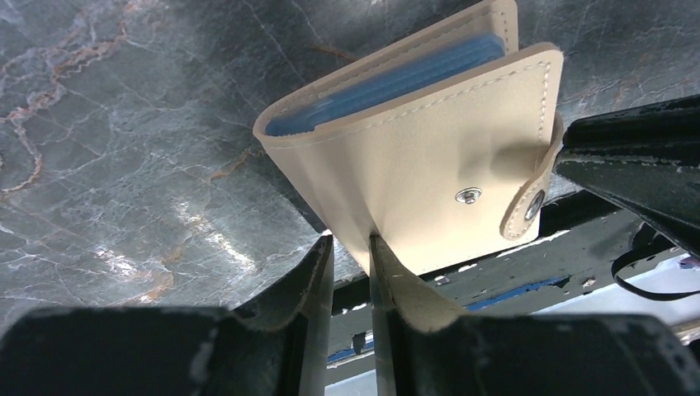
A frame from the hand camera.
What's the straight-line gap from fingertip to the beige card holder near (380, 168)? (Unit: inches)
2 inches
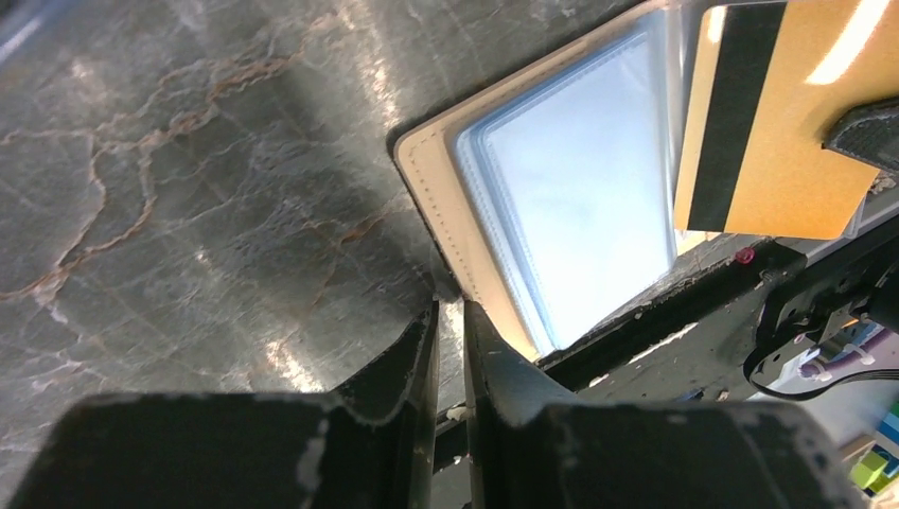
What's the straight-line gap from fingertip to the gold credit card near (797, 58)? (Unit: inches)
5 inches
